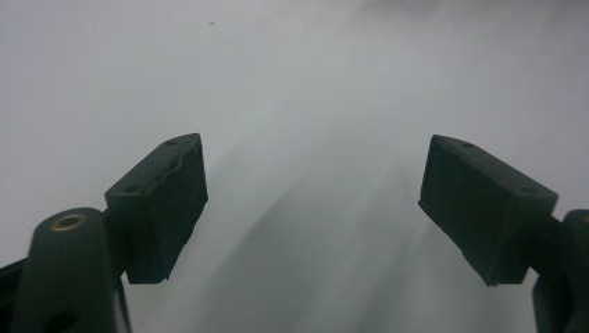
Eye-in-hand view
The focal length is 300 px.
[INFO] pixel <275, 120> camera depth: 0.143m
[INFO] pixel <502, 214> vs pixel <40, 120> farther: Pixel <40, 120>
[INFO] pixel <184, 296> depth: 0.105m
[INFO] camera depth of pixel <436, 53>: 0.155m
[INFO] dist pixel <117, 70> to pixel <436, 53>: 0.177m
